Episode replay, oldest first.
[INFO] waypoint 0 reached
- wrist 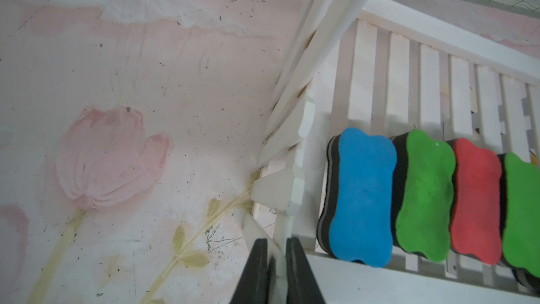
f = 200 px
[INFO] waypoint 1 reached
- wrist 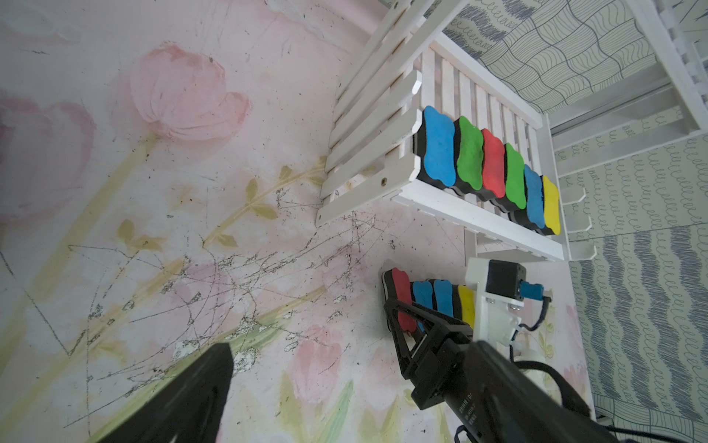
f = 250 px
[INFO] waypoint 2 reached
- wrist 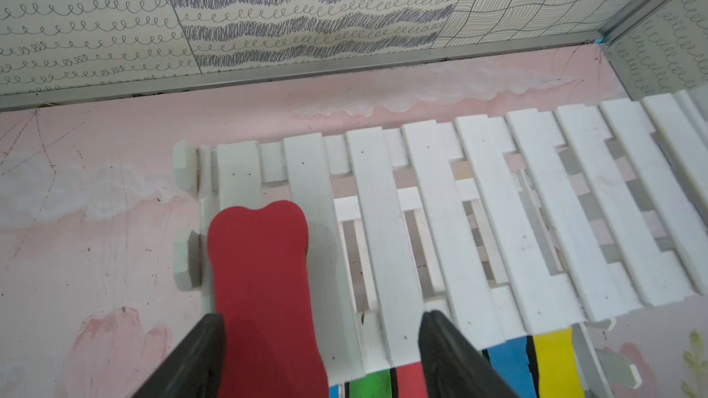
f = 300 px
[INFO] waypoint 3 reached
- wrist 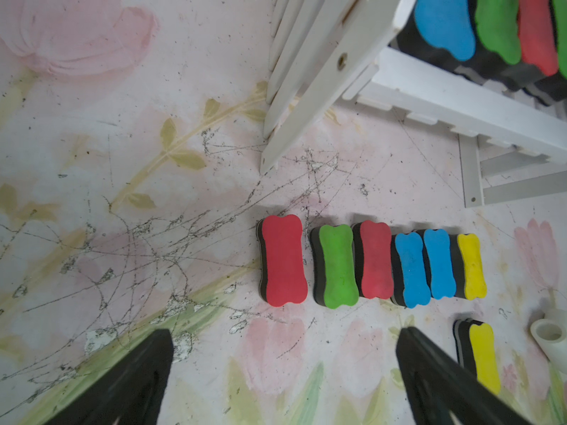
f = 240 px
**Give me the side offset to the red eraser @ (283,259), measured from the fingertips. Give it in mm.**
2 left

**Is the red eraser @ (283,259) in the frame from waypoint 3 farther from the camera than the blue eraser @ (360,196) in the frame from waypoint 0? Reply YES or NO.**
YES

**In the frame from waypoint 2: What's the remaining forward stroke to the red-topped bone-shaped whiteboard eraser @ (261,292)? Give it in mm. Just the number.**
10

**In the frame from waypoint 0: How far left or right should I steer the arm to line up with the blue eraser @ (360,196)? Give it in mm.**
48 right

